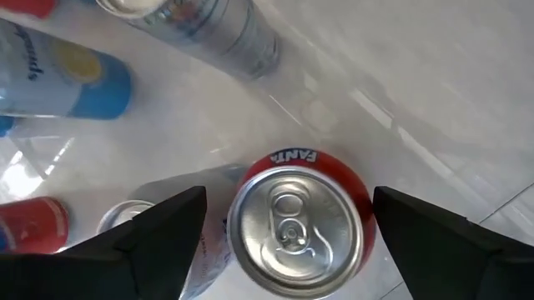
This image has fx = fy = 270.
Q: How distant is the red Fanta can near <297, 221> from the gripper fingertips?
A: approx. 0.9 cm
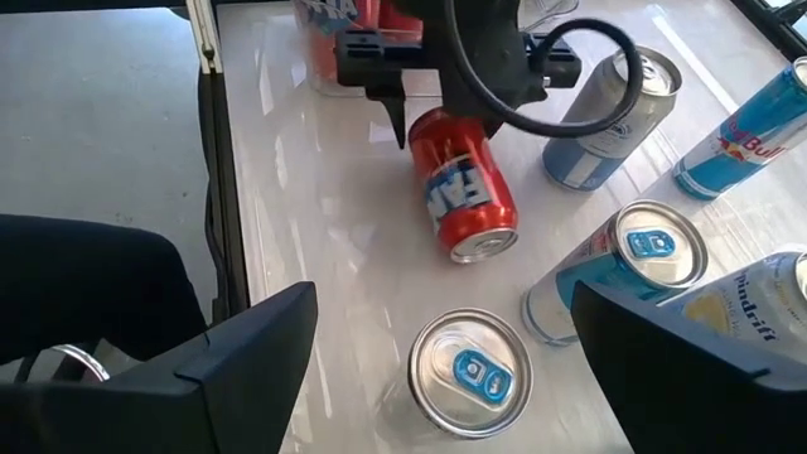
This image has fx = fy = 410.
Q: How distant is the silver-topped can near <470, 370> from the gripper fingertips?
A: approx. 7.4 cm
